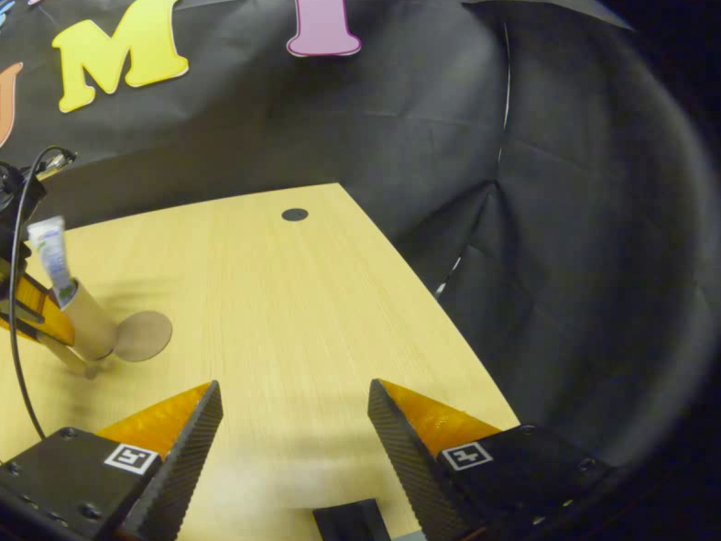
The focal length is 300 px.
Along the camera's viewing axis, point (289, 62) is 18.2 in out.
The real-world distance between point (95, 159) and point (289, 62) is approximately 20.8 in.
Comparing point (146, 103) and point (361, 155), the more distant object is point (361, 155).
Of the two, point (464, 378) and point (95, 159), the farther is point (95, 159).
